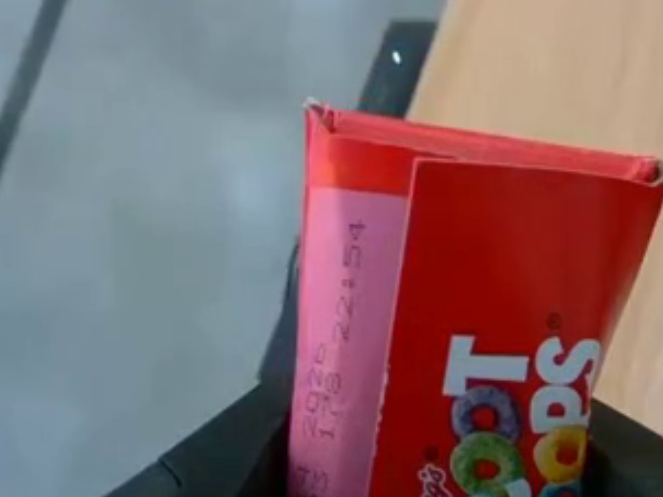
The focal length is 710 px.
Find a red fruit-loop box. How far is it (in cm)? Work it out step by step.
Pixel: (477, 232)
Edge pixels: (295, 388), (586, 404)
Size in pixels = √((586 - 295)² + (404 - 388)²) = 291 px
Real size ≈ 3.1 cm
Distance from the camera = focal length · real size / size in pixels = 710 · 3.1 / 291 = 7.6 cm
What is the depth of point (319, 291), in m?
0.076
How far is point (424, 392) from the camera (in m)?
0.072
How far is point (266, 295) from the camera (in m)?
1.390
